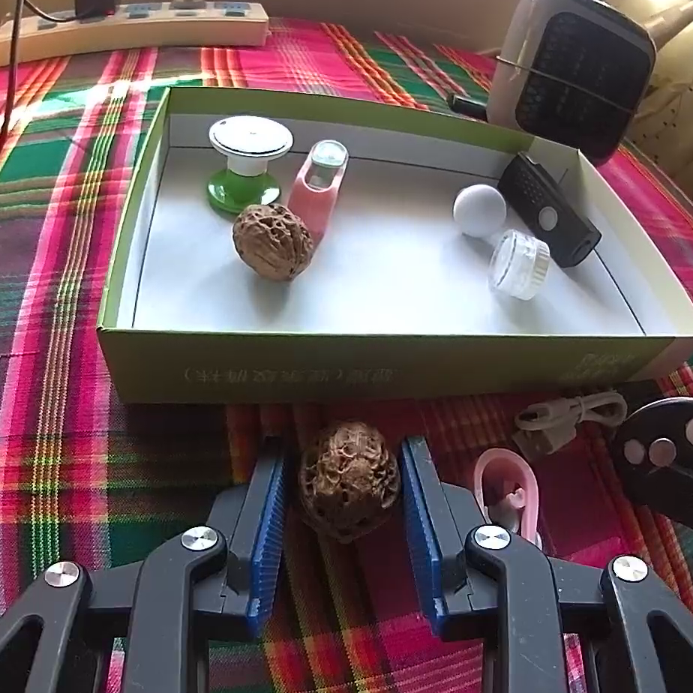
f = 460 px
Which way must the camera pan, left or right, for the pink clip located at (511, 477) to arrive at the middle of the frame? right
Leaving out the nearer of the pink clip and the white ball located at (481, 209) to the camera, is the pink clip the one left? no
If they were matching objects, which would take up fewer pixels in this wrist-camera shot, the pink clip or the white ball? the white ball
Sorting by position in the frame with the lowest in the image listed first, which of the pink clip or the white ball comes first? the pink clip
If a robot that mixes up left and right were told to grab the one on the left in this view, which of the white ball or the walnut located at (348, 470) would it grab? the white ball
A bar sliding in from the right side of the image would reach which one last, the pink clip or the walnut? the walnut
